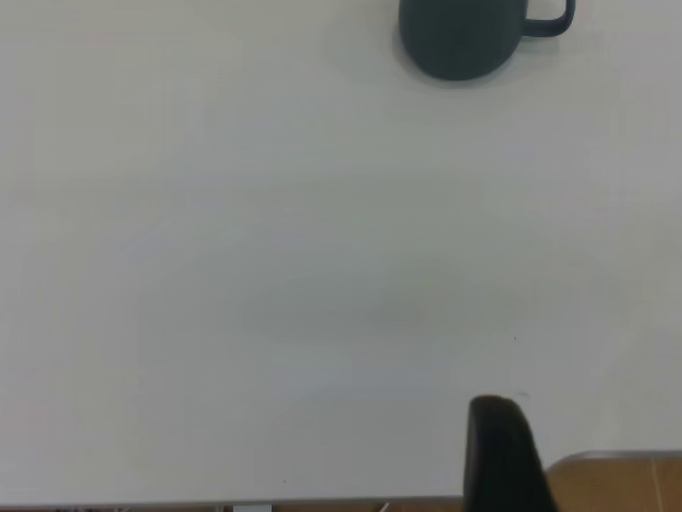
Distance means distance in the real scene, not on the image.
- How distant is the spot at (447, 443) from the spot at (231, 491)? No need to be exact. Write numbers in words.
- One hundred twenty-five millimetres
- Measure how far the spot at (377, 503) and the spot at (397, 24) are from each other. No need to be exact. Write numbers in words.
- Three hundred forty-two millimetres
- What's the depth to the spot at (231, 491)? No need to be exact. Write numbers in words.
- Four hundred twenty-five millimetres
